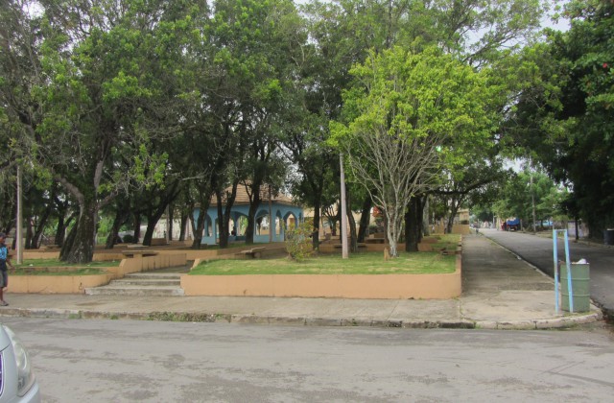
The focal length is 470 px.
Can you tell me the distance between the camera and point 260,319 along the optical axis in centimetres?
969

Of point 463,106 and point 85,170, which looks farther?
point 85,170

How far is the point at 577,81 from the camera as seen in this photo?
16.2m

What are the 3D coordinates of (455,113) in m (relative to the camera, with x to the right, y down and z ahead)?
(4.29, -2.54, 13.57)

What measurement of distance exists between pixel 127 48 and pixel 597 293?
14255mm

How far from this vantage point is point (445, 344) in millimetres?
7070

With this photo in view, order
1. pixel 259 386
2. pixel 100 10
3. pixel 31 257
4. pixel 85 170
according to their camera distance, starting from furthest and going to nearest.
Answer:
1. pixel 31 257
2. pixel 85 170
3. pixel 100 10
4. pixel 259 386

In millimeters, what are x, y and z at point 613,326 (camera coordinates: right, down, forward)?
(5462, 2231, 8352)

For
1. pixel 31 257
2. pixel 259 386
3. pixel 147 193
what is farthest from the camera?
pixel 147 193

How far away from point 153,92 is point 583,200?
25.3 meters

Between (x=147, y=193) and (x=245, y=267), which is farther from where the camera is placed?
(x=147, y=193)

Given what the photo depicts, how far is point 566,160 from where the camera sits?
23.2 metres

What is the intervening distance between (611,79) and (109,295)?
15776 mm

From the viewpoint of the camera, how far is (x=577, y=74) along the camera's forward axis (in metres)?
16.0

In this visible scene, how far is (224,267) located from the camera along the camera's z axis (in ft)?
46.7

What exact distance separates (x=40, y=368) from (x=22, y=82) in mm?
12307

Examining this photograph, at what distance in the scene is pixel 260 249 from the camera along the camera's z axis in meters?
21.3

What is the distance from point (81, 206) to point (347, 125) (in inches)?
395

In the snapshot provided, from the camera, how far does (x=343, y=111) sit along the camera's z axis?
16.3 m

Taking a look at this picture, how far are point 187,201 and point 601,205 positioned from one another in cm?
2485

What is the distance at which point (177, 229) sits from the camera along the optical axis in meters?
73.7

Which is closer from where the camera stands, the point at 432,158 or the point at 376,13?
the point at 432,158

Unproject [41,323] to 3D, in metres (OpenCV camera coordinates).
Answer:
(-5.57, 2.57, 9.84)
